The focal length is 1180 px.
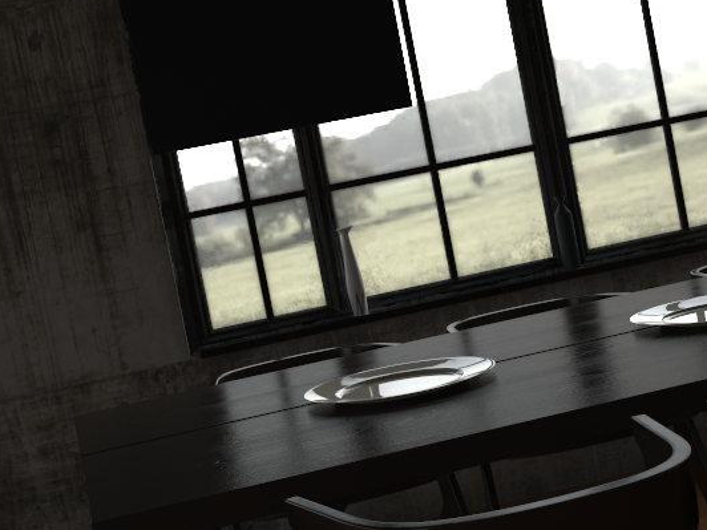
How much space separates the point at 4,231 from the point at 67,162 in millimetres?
404

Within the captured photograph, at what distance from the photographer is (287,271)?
539cm

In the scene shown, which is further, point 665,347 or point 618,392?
point 665,347

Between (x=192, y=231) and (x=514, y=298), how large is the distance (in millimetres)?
1530

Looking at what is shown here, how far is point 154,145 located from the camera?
5.15m

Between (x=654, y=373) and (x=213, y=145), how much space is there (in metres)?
2.93

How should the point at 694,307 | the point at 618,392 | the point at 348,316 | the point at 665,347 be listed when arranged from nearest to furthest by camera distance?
the point at 618,392 < the point at 665,347 < the point at 694,307 < the point at 348,316

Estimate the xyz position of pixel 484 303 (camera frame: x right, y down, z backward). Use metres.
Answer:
(0.60, 0.18, -5.53)

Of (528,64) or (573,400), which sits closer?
(573,400)

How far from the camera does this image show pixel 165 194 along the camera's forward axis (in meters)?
5.23

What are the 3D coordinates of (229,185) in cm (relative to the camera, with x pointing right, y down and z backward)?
(-56, -36, -532)

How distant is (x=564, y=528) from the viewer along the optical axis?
196cm

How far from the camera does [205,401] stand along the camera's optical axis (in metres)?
3.65

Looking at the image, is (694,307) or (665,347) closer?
(665,347)

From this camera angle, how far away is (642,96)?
5832mm

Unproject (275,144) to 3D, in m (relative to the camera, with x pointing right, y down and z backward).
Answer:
(-0.36, -0.55, -5.38)

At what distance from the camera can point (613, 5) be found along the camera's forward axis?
579cm

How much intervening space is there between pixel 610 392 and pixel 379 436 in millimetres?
522

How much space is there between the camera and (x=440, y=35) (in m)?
5.57

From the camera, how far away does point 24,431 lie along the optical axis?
16.4ft

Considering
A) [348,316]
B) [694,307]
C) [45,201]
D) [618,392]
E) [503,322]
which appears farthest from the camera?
[348,316]

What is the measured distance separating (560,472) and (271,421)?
2.86 meters

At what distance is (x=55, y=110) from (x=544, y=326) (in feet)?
7.76
